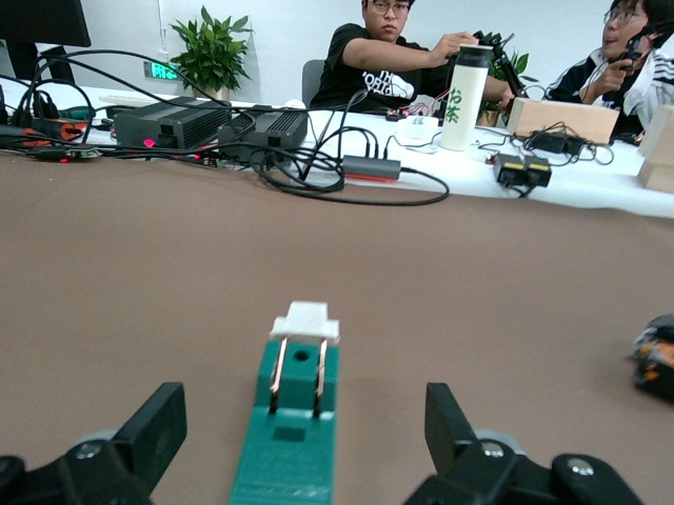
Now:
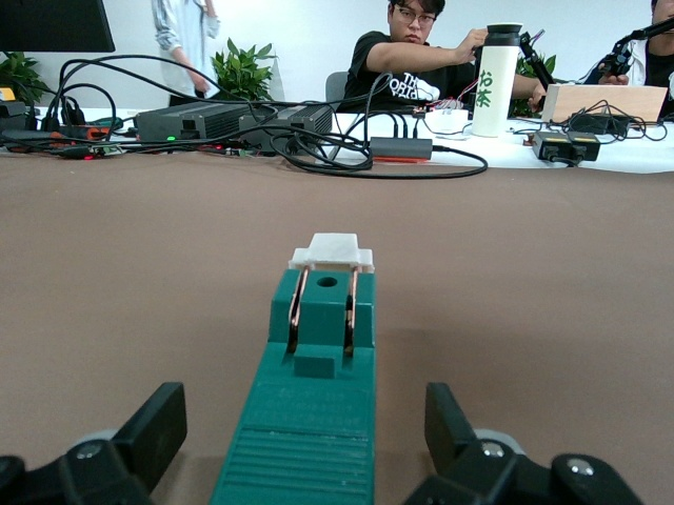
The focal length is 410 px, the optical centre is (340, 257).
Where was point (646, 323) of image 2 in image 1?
[553, 373]
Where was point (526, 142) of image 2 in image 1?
[488, 160]
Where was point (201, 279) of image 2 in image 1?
[188, 319]
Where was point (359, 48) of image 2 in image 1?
[336, 41]
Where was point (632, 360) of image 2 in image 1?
[536, 409]
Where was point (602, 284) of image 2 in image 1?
[527, 333]
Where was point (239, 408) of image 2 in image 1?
[227, 452]
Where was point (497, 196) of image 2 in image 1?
[454, 229]
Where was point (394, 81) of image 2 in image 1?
[369, 76]
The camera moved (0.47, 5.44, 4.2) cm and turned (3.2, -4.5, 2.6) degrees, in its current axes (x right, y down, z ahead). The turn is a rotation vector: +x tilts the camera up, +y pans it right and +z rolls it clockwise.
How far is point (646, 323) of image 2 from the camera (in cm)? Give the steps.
In image 1: (553, 373)
Lens distortion: small
With the camera's turn undone = (553, 373) rotated by (-3.2, 4.5, -2.6) degrees = (606, 393)
Parallax in y = 393 - 323 = 70 px
Pixels from centre = 393 - 257 = 136 px
Depth = (focal length * move down - pixels from centre * move ahead) / parallax = (410 * 5.44 - 136 * 4.2) / 70 = (2230.4 - 571.2) / 70 = 1659.2 / 70 = 23.7 cm
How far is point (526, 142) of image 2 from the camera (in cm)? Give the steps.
In image 1: (488, 160)
Lens distortion: small
With the camera's turn undone = (488, 160) rotated by (-3.2, 4.5, -2.6) degrees = (519, 174)
Parallax in y = 174 - 142 = 32 px
Pixels from centre = 174 - 257 = -83 px
Depth = (focal length * move down - pixels from centre * move ahead) / parallax = (410 * 5.44 - (-83) * 4.2) / 32 = (2230.4 - (-348.6)) / 32 = 2579 / 32 = 80.6 cm
